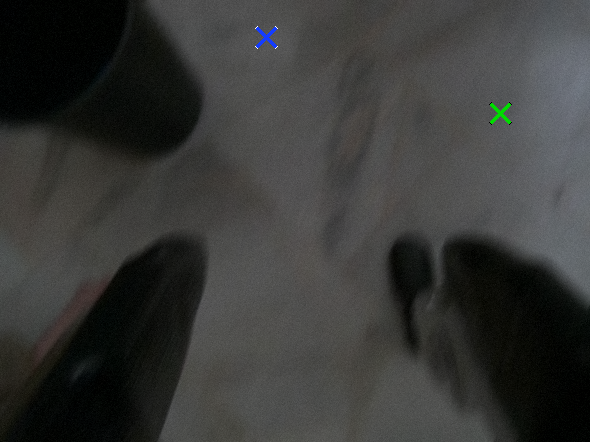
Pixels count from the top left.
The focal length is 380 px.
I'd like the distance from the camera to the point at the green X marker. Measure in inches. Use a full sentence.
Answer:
The distance between the lens and the point at the green X marker is 25.3in.
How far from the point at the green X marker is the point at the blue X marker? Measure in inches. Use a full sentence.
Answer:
As the crow flies, the point at the blue X marker to the point at the green X marker is 17.9in.
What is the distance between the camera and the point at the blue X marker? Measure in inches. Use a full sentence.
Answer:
In camera coordinates, the point at the blue X marker has a depth of 29.0in.
